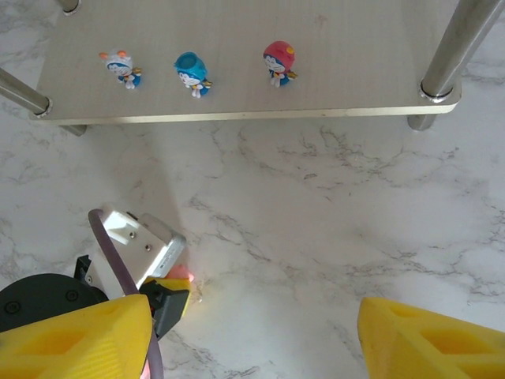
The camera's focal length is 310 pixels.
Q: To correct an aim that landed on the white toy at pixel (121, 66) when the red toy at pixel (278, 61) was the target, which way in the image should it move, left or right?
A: right
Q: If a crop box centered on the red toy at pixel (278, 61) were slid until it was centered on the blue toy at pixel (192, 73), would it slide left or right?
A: left
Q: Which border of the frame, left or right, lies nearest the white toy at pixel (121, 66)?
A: left
